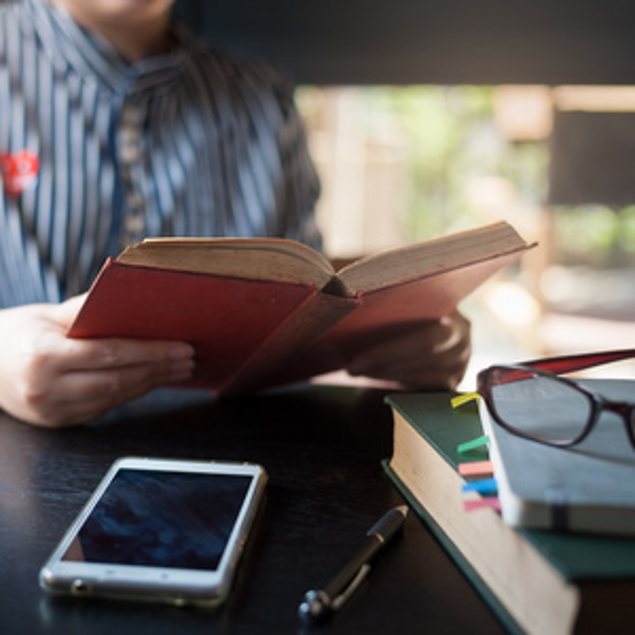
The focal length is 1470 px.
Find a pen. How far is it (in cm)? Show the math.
Position in the image: (352, 568)
Endpoints: (305, 621), (405, 506)
Apparent span = √((405 - 305)² + (621 - 506)²) = 152 px
True span ≈ 6.8 cm
Distance from the camera = focal length × true span / apparent span = 1470 × 6.8 / 152 = 65.8 cm
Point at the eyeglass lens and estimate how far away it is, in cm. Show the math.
Position in the image: (542, 407)
Endpoints: (492, 394), (589, 418)
Apparent span = √((589 - 492)² + (418 - 394)²) = 100 px
True span ≈ 4.8 cm
Distance from the camera = focal length × true span / apparent span = 1470 × 4.8 / 100 = 70.6 cm
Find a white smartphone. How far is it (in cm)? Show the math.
Position in the image: (159, 532)
Endpoints: (41, 576), (263, 492)
Apparent span = √((263 - 41)² + (576 - 492)²) = 237 px
True span ≈ 11.2 cm
Distance from the camera = focal length × true span / apparent span = 1470 × 11.2 / 237 = 69.5 cm
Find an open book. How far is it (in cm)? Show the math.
Position in the image: (282, 299)
Endpoints: (75, 324), (528, 248)
Apparent span = √((528 - 75)² + (324 - 248)²) = 459 px
True span ≈ 25.6 cm
Distance from the camera = focal length × true span / apparent span = 1470 × 25.6 / 459 = 82.0 cm
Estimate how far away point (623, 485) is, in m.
0.632
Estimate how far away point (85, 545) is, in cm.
68.1
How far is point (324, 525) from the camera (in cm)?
73.1
